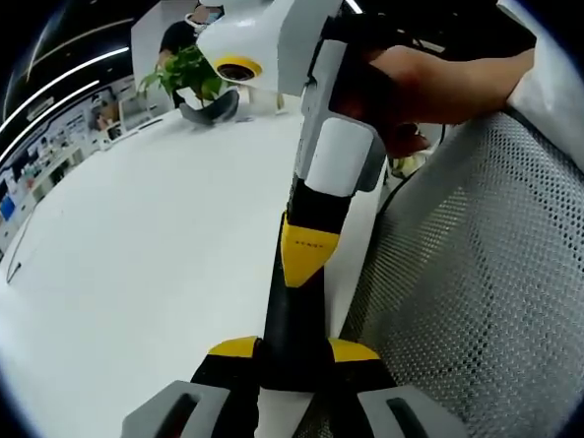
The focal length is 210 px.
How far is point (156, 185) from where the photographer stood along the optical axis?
0.280 metres

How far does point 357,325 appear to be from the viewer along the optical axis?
0.453 feet

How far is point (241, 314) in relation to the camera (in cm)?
13.5

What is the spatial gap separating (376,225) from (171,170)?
330mm

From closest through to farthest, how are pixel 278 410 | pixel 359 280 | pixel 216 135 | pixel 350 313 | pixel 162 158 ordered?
pixel 278 410 → pixel 350 313 → pixel 359 280 → pixel 162 158 → pixel 216 135

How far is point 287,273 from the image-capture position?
4.79 inches

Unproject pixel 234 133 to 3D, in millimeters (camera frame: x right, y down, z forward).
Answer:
(-128, -194, 430)

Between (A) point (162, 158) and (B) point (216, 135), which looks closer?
(A) point (162, 158)

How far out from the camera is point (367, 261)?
18.6 centimetres

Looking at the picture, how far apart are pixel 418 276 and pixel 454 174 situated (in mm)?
83

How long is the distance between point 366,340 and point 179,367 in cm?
13.6

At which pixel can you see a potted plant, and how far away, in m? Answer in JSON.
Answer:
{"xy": [190, 70], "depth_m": 0.422}

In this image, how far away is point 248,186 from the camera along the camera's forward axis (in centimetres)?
26.0

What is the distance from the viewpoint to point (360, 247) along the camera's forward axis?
7.13 inches

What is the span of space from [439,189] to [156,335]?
25.0 cm

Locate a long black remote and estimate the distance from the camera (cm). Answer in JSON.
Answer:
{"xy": [290, 316], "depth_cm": 11.9}

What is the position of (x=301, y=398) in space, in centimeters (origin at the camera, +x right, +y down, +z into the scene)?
(0.6, 10.8, 9.1)

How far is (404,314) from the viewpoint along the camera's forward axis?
11.3 centimetres

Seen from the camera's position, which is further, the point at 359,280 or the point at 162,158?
the point at 162,158
